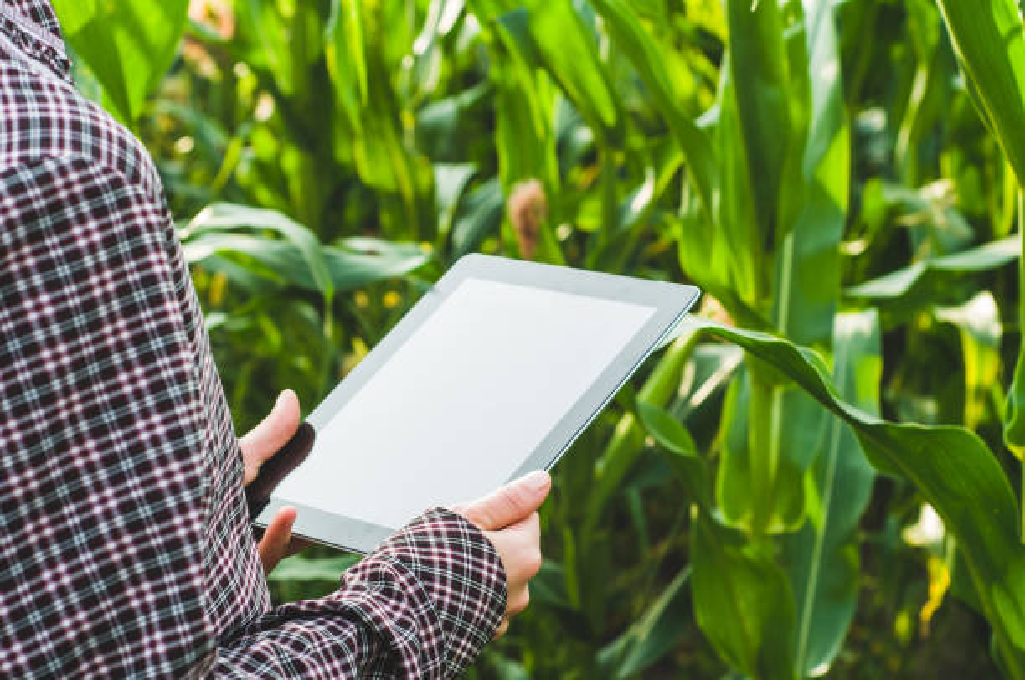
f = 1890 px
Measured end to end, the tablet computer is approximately 30.0 centimetres.
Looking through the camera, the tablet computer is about 116.6 centimetres away.
